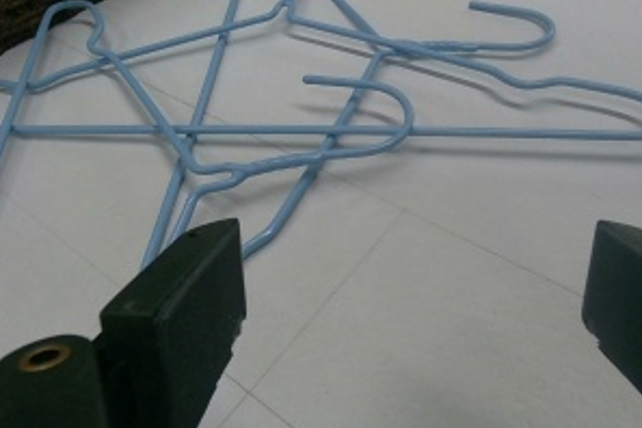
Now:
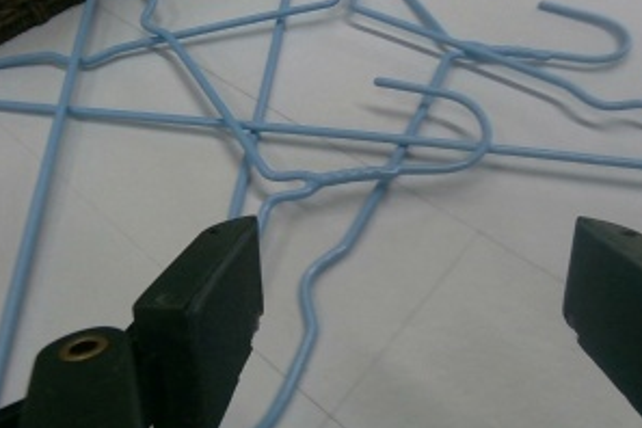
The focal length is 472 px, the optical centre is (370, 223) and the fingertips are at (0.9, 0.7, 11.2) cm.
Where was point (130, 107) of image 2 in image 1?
[74, 123]
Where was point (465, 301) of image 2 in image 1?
[389, 274]
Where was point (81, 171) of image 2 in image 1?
[20, 184]
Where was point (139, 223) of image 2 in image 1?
[73, 227]
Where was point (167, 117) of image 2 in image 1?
[106, 128]
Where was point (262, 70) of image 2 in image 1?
[202, 81]
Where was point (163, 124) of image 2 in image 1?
[102, 135]
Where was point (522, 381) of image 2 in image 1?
[444, 346]
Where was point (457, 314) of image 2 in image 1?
[380, 287]
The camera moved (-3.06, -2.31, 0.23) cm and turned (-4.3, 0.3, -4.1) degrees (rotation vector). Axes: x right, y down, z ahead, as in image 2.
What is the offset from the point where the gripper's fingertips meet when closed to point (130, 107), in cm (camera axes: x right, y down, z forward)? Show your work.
Match in image 1: (74, 123)
Lens distortion: small
Without the rotation = (74, 123) rotated by (4.3, -0.3, 4.1) degrees = (74, 63)
Disparity in x = 74 - 130 = -56 px
Pixels from centre = 74 - 370 = -296 px
Depth = (focal length * move right - pixels from centre * move ahead) / disparity = (472 * (-3.06) - (-296) * 0.23) / (-56) = (-1444.32 - (-68.08)) / (-56) = -1376.24 / (-56) = 24.6 cm
Right of the camera ≈ -12.7 cm
Down from the camera ≈ -6.1 cm
Offset = (right, down, depth) - fingertips = (-12.7, -6.1, 24.6) - (0.9, 0.7, 11.2) = (-13.6, -6.8, 13.4) cm
Would the fingertips close on that exact spot? no
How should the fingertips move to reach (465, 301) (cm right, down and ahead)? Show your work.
Match in image 1: (389, 274)
Lens distortion: small
Without the rotation = (389, 274) rotated by (4.3, -0.3, 4.1) degrees = (384, 240)
Disparity in x = 384 - 465 = -81 px
Pixels from centre = 384 - 370 = 14 px
Depth = (focal length * move right - pixels from centre * move ahead) / disparity = (472 * (-3.06) - 14 * 0.23) / (-81) = (-1444.32 - 3.22) / (-81) = -1447.54 / (-81) = 17.9 cm
Right of the camera = (x - centre x) * depth / focal length = (465 - 370) * 17.9 / 472 = 3.6 cm
Down from the camera = (y - centre y) * depth / focal length = (301 - 223) * 17.9 / 472 = 3.0 cm
Offset = (right, down, depth) - fingertips = (3.6, 3.0, 17.9) - (0.9, 0.7, 11.2) = (2.7, 2.3, 6.7) cm
Would the fingertips close on that exact spot? no
